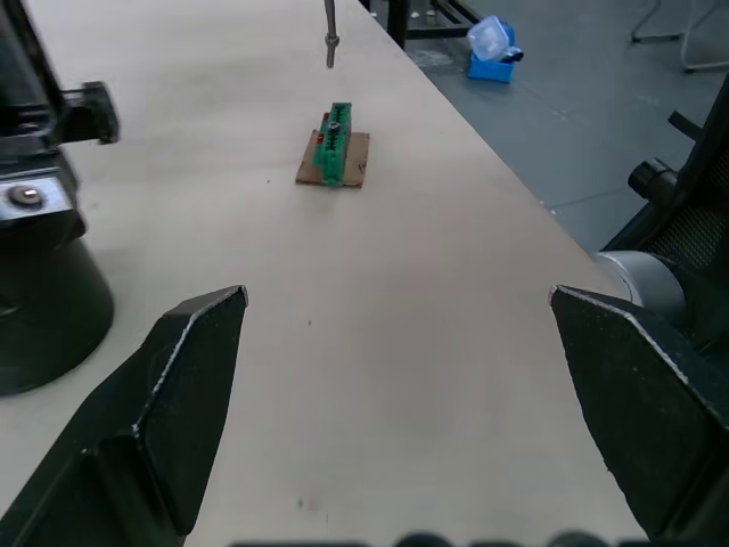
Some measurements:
Q: Can you tell how far the surface at <319, 226> is from the camera, in cm? Number only.
A: 16.7
Q: Which one is more distant from the lens: the surface at <412, 271> or the surface at <656, 424>?
A: surface at <412, 271>
Q: Tell me the distance between the surface at <319, 226> and the surface at <134, 368>. Report lengths in cm. Number only.
A: 10.8
Q: Quick one: depth of the surface at <280, 474>, in cm? Number only.
A: 10.5
Q: Of the surface at <271, 492> and the surface at <134, 368>, which has the smaller depth?
A: surface at <134, 368>
Q: need distance the surface at <280, 474> to the surface at <656, 424>
Report lengths in cm. Number only.
A: 7.8
Q: What depth would a depth sensor at the camera report for the surface at <594, 333>, in cm? Number only.
A: 8.3
